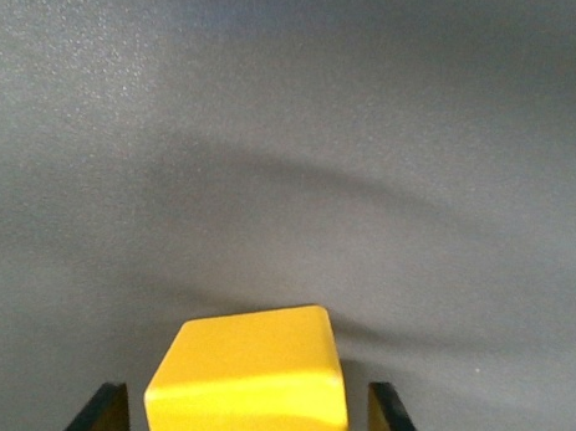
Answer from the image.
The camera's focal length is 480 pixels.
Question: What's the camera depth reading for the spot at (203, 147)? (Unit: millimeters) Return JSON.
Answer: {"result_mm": 153}

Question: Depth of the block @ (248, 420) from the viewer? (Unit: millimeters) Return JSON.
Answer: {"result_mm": 111}

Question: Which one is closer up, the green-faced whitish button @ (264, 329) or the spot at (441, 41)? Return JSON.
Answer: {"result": null}

